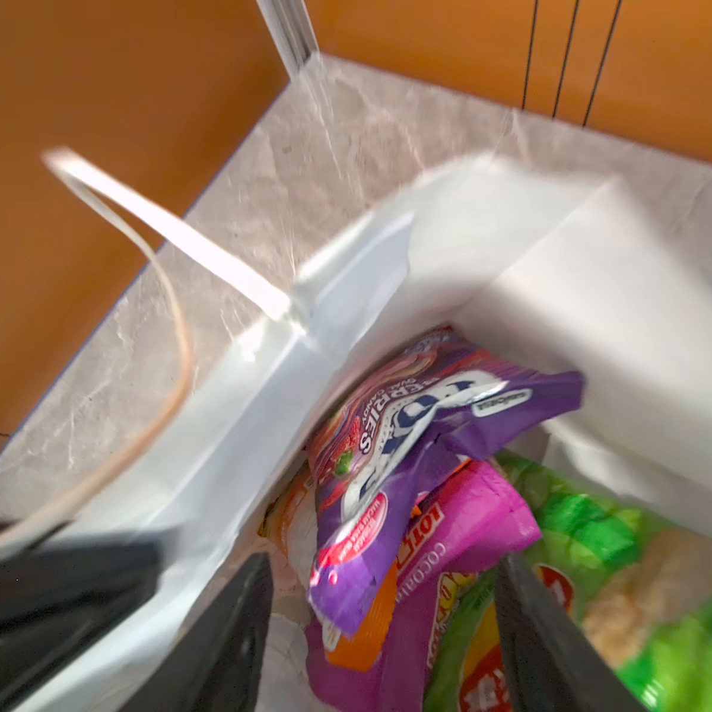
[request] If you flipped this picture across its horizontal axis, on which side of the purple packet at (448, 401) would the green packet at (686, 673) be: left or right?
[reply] right
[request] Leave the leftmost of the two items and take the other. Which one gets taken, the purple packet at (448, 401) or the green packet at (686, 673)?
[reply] the green packet
